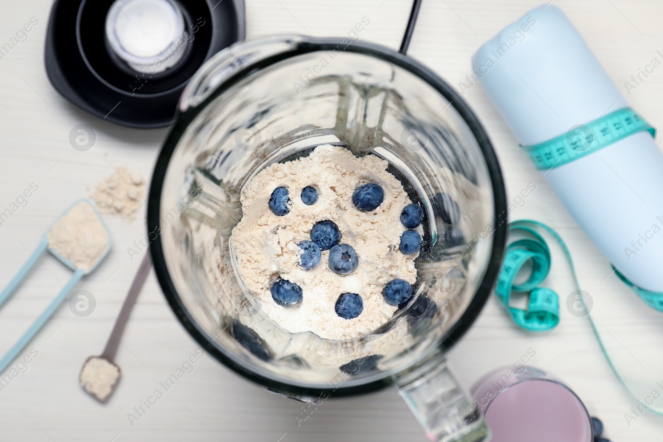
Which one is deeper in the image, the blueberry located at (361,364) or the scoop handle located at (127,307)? The scoop handle.
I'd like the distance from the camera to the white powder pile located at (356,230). 30.2 cm.
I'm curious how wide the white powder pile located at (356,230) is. 9.1 cm.
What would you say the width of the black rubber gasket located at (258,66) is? 13.8 cm.
